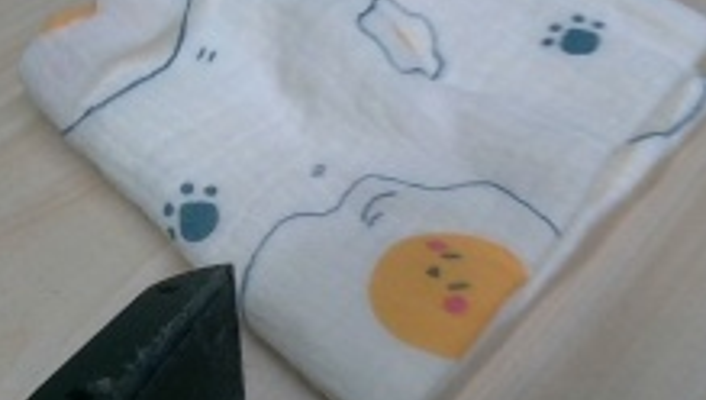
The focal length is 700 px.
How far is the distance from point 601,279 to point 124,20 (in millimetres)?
151

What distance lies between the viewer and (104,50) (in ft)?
0.677

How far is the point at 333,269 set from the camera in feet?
0.542

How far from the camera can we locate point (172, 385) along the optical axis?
7.8 cm

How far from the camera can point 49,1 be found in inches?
9.54

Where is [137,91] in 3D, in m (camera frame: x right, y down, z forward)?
(-0.056, -0.028, 0.196)

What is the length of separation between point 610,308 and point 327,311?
0.070m

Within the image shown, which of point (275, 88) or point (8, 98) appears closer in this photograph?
point (275, 88)

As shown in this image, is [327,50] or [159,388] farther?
[327,50]

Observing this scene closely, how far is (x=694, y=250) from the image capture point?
172 millimetres

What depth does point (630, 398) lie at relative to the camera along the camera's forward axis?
0.152 m

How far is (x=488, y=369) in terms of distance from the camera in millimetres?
159

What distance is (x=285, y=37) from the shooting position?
20.6cm

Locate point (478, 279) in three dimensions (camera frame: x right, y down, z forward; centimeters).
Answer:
(3.0, 1.9, 16.2)

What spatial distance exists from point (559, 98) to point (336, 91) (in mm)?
61

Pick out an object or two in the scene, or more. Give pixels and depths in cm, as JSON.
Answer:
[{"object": "cloth", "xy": [401, 150], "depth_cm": 18.5}]

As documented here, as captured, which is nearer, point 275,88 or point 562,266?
point 562,266

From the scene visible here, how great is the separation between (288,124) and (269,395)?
0.236 feet
